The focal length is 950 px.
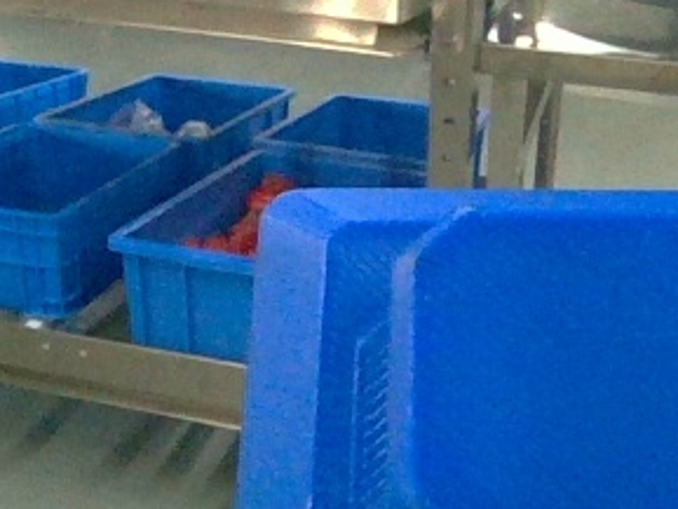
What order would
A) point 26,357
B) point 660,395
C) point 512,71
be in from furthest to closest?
point 26,357 → point 512,71 → point 660,395

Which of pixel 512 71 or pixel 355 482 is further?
pixel 512 71

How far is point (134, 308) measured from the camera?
1.28 metres

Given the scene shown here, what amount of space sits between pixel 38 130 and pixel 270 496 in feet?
5.80

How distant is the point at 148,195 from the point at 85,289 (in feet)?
0.70

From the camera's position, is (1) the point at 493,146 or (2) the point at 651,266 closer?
(2) the point at 651,266

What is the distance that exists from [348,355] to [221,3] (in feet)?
3.21

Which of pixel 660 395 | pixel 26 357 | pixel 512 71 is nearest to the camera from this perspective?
pixel 660 395

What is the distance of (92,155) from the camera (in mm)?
1724

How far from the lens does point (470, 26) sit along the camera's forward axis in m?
1.06

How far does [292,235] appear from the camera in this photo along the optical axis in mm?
73

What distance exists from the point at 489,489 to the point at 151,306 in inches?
48.97

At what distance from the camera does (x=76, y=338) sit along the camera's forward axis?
4.321ft

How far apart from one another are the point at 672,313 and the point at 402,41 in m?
0.96

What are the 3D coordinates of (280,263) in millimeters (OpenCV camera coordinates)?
(-4, 1, 72)

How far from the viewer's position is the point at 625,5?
124.6cm

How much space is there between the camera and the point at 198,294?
4.071ft

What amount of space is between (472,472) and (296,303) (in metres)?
0.02

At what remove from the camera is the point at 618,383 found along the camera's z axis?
0.205 feet

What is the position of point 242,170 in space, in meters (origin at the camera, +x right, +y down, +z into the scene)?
(-0.152, -0.135, 1.560)

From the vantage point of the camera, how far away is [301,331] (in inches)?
2.74

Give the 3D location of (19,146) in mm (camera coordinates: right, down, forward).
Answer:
(-552, -187, 1722)

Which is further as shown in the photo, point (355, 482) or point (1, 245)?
point (1, 245)
